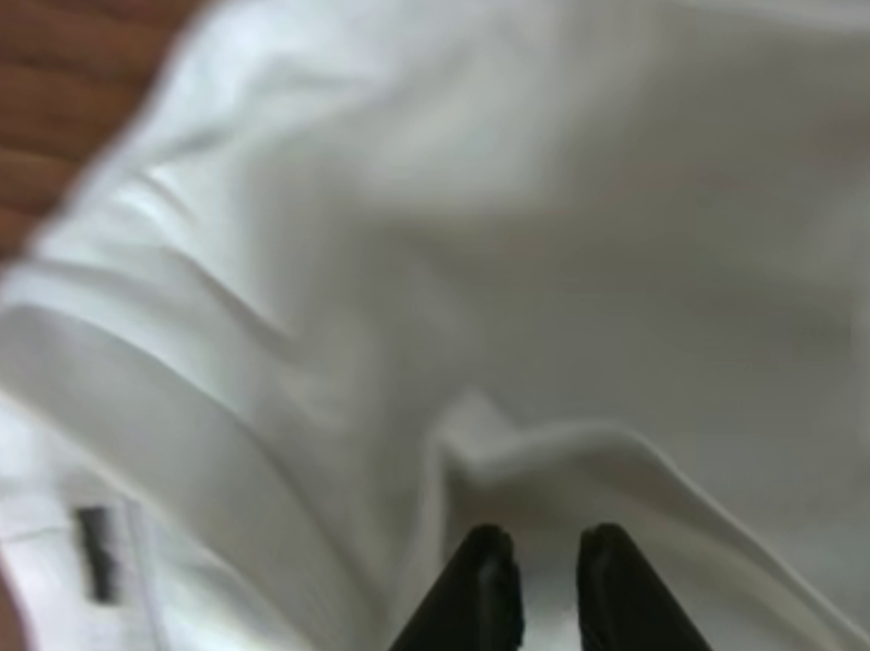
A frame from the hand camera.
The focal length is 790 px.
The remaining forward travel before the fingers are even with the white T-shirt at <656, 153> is 44 millimeters.
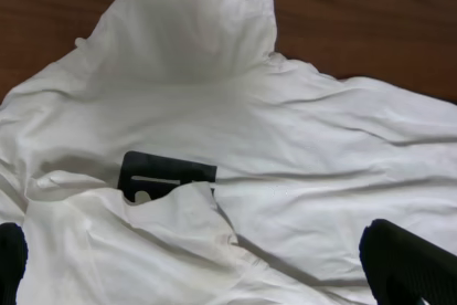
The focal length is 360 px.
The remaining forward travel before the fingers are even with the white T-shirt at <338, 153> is 237 millimeters.
